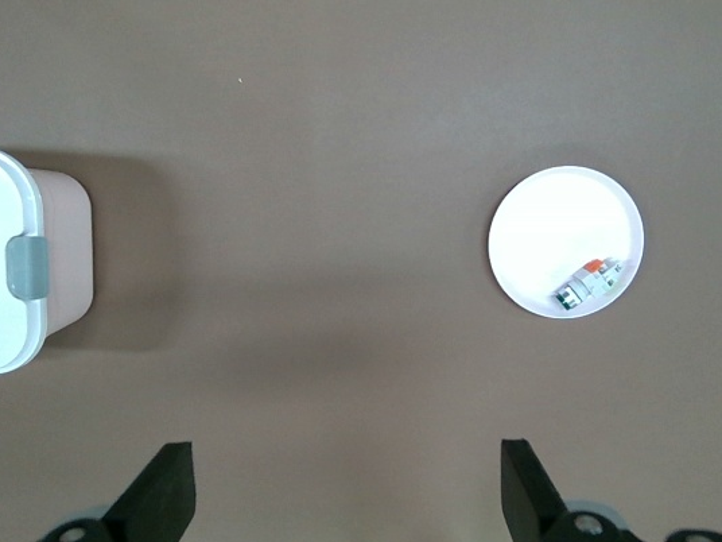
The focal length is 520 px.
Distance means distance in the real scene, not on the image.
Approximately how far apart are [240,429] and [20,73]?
1.757ft

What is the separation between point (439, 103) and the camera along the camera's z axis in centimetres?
62.0

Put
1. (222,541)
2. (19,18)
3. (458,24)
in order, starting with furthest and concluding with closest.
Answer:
(222,541) → (19,18) → (458,24)

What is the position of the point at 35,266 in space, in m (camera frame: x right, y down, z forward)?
(-0.329, -0.005, 0.537)

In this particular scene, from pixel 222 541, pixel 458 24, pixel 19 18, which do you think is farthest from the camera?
pixel 222 541

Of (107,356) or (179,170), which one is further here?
(107,356)

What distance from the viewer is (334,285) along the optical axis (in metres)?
0.67

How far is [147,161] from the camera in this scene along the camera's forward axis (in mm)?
665

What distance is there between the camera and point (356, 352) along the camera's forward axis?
0.68 metres

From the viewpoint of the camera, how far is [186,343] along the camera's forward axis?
70.1 centimetres

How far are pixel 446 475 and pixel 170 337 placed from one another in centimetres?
41.1

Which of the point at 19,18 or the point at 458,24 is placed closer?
the point at 458,24

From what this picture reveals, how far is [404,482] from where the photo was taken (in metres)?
0.70

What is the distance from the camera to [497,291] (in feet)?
2.13

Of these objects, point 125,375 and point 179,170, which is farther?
point 125,375

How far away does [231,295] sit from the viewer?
68.4 centimetres

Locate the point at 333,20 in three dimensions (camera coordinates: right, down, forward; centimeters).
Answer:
(-3.3, -29.8, 61.5)

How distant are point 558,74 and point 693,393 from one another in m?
0.43

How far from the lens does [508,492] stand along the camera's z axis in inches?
5.36

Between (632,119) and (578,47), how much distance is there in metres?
0.11

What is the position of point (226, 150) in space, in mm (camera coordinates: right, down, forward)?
(-167, -151, 653)

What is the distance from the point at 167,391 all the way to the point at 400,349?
1.053 ft

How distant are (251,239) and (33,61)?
13.80 inches
